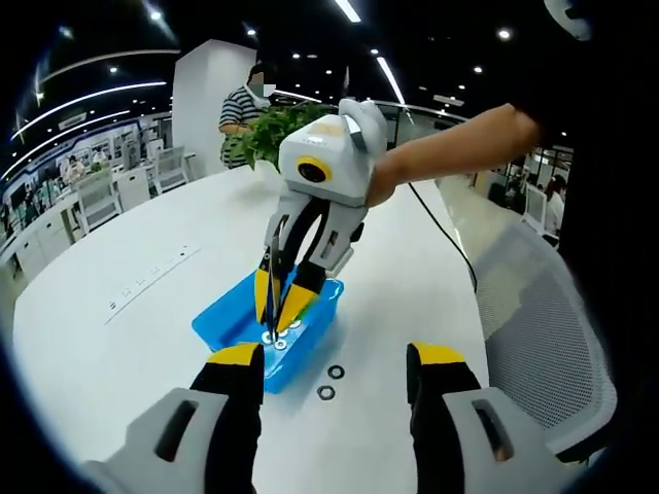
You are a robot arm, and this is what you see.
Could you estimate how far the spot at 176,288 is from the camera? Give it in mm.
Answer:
about 308 mm
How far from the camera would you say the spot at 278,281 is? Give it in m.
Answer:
about 0.189 m
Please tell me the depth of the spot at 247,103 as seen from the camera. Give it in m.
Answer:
about 1.193 m
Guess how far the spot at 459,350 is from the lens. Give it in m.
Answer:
about 0.249 m
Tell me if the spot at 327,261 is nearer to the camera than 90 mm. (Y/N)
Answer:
N
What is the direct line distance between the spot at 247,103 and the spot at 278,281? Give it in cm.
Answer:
about 155.4 cm
